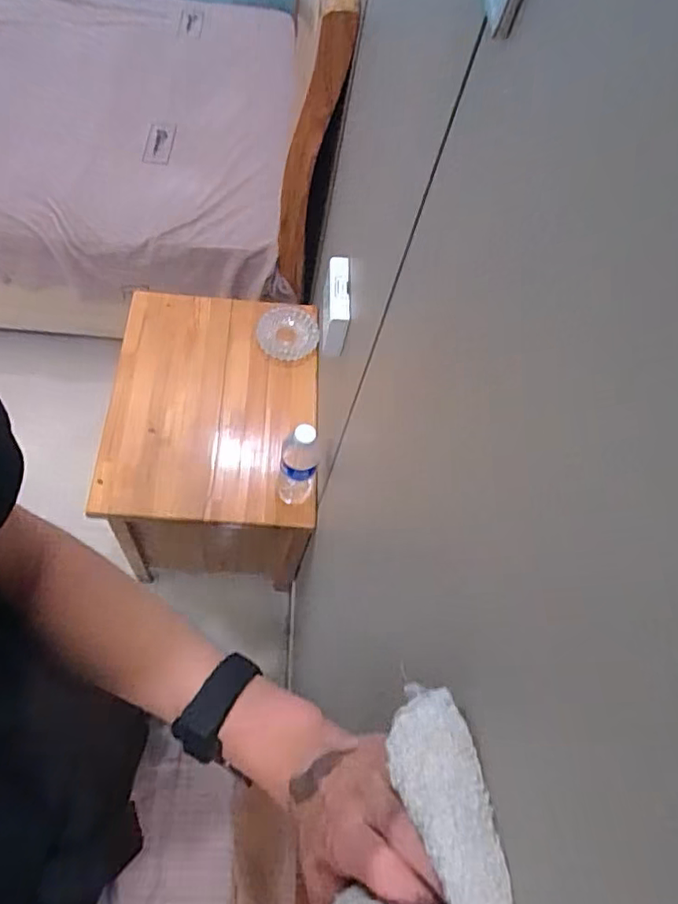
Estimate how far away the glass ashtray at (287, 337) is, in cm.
127.5
